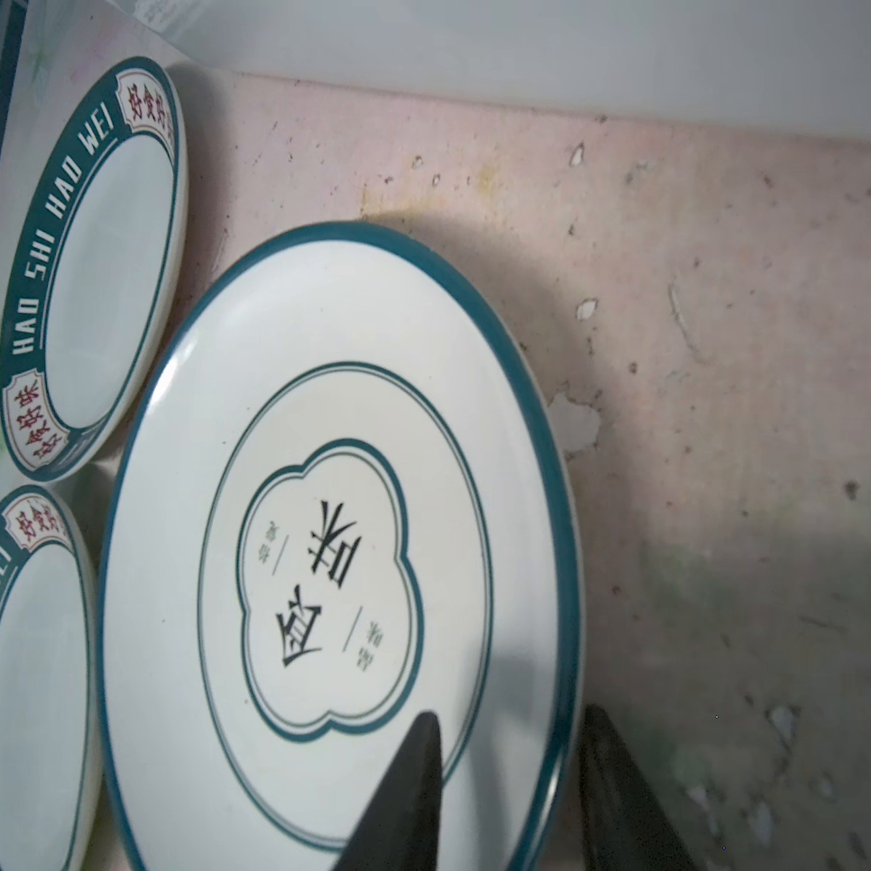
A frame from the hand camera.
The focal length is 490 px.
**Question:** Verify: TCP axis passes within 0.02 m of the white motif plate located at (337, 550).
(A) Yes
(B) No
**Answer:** (B)

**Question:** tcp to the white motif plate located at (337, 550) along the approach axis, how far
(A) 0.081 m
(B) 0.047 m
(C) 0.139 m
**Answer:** (B)

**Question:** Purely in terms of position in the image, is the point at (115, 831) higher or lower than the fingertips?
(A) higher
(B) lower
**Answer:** (B)

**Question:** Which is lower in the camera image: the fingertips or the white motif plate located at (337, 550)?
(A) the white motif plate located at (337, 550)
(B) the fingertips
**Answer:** (B)

